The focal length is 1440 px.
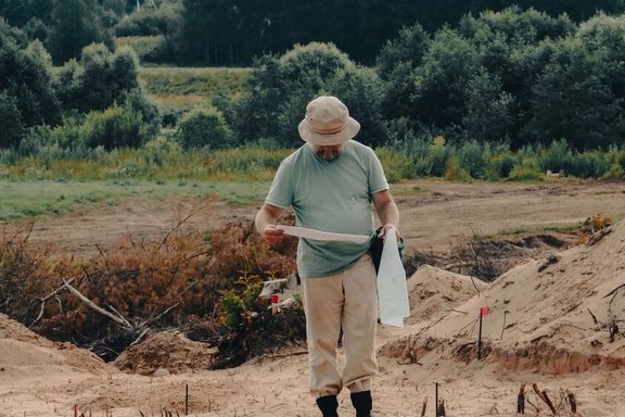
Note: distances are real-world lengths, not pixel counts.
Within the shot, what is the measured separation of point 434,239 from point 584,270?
33.1 feet

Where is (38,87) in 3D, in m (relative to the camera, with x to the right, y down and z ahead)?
(-7.72, -3.41, 40.91)

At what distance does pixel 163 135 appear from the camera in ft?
135

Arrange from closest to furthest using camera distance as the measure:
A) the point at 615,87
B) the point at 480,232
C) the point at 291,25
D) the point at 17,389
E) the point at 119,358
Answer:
the point at 17,389 < the point at 119,358 < the point at 480,232 < the point at 615,87 < the point at 291,25

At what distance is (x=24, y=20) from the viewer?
77.3m

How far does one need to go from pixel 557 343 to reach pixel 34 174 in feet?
71.2

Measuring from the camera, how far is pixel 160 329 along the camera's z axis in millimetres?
13484

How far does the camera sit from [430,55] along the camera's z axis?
4017 centimetres

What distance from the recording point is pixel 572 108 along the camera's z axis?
34.2 meters

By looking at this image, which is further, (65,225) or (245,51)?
(245,51)

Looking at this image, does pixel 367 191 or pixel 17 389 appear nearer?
pixel 367 191

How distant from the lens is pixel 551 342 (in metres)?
9.46

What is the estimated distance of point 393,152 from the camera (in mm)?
31447

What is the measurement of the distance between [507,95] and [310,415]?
95.7 ft

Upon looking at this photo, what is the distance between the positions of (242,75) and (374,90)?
20.9 metres

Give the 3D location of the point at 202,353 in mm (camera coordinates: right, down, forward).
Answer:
(-923, 1215, 12117)

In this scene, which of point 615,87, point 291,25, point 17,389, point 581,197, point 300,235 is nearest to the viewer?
point 300,235

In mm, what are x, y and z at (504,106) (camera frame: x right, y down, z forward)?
(4765, -2525, 35752)

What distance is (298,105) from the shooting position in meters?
38.2

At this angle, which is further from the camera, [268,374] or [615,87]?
[615,87]

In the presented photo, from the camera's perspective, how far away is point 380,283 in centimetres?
724

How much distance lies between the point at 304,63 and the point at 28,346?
3230cm

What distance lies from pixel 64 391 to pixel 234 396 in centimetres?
147
